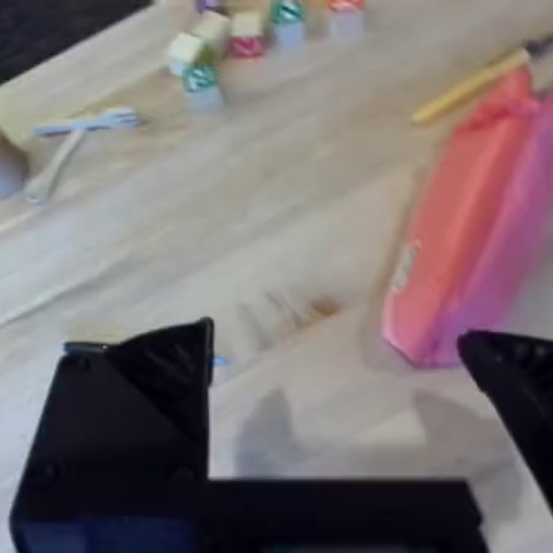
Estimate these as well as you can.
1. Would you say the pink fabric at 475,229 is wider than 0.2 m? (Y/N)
N
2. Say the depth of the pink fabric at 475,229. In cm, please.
Around 35.4 cm.
